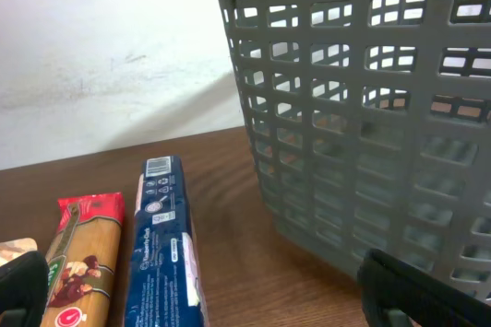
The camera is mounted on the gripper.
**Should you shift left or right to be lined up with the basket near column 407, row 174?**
right

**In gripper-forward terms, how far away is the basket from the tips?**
~85 mm

